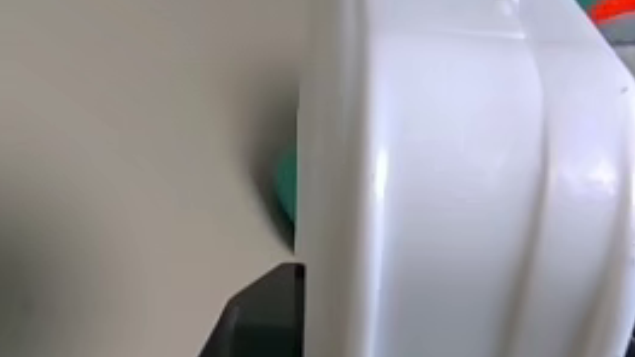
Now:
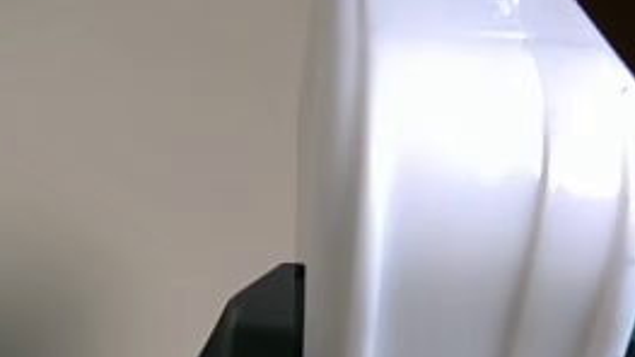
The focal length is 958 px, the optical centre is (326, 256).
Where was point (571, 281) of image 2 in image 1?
moved
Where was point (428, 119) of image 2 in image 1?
moved
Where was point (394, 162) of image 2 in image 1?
moved
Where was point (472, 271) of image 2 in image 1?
moved
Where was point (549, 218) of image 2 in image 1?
moved
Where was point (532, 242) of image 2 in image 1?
moved
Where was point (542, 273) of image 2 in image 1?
moved
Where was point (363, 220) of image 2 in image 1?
moved
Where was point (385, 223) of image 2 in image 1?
moved
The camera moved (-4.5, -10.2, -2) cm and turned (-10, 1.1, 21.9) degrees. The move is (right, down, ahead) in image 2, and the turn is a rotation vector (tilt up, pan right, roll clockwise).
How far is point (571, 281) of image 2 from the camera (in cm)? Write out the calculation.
Match in image 1: it moved, so can't triangulate
Estimated depth ~ 8.0 cm
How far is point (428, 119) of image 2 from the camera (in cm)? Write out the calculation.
Match in image 1: it moved, so can't triangulate
Estimated depth ~ 7.6 cm
